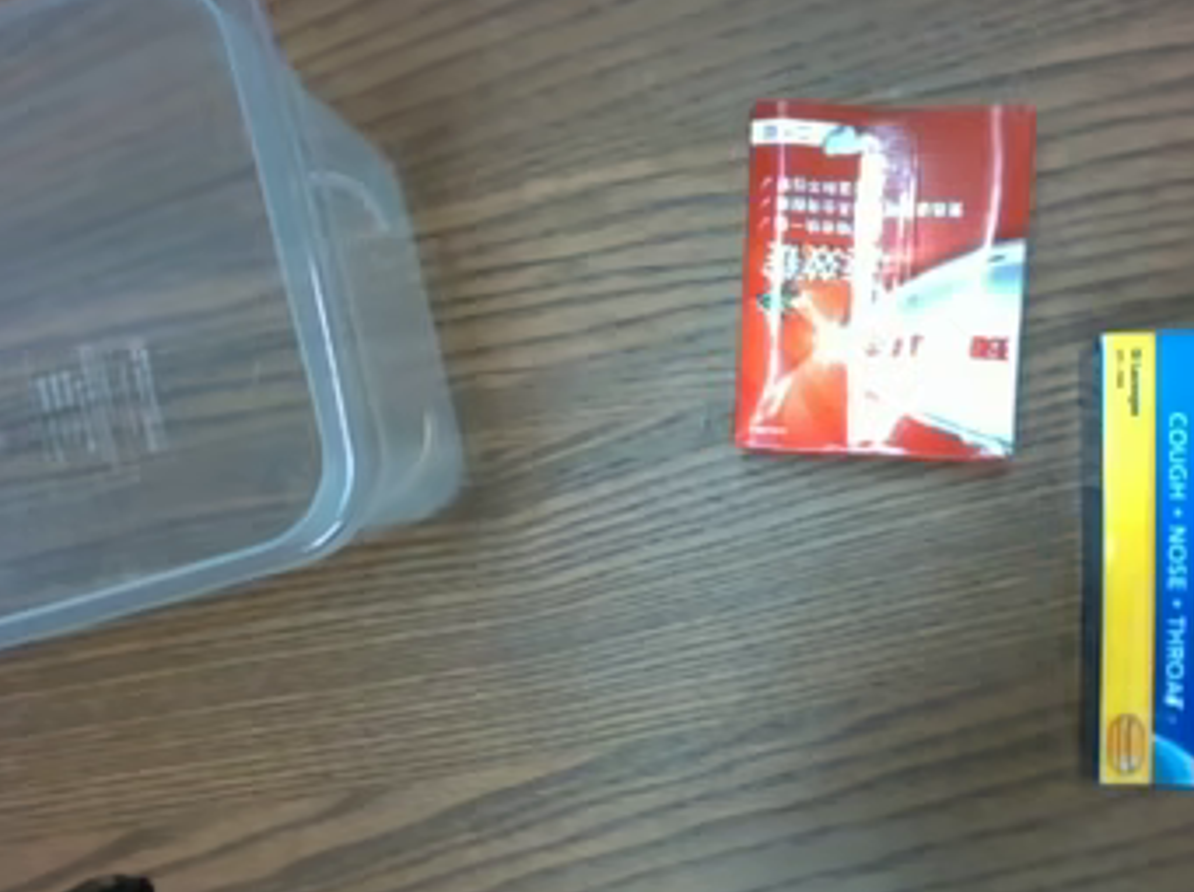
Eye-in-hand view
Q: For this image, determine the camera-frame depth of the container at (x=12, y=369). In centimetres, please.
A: About 35.4cm
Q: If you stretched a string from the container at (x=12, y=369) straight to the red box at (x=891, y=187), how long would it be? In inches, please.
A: About 10.8in
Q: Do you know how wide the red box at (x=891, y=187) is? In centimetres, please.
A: About 6.8cm
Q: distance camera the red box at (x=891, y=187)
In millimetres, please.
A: About 282mm
